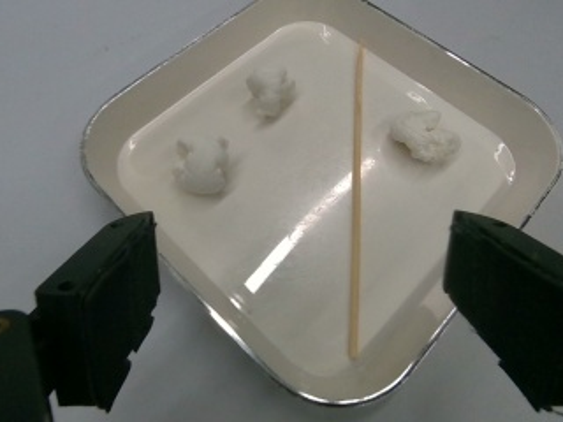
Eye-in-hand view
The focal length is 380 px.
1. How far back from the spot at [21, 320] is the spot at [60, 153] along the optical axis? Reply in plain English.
The spot at [60, 153] sits deeper in the scene than the spot at [21, 320], by 10.5 cm.
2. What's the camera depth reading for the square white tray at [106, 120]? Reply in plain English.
The square white tray at [106, 120] sits 15.3 cm from the camera.
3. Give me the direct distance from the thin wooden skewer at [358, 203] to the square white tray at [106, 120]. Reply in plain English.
The segment joining the thin wooden skewer at [358, 203] and the square white tray at [106, 120] has a length of 10.9 cm.
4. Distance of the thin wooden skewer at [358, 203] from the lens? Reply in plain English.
The picture puts the thin wooden skewer at [358, 203] at a depth of 15.8 cm.
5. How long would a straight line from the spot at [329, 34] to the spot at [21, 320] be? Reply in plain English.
Between the spot at [329, 34] and the spot at [21, 320], the distance is 18.8 cm.
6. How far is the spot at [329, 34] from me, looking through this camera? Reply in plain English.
From the lens, the spot at [329, 34] is about 19.8 cm away.
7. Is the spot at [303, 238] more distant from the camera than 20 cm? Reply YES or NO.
NO
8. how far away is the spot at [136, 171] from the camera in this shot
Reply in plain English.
The spot at [136, 171] lies at roughly 16.0 cm from the camera.
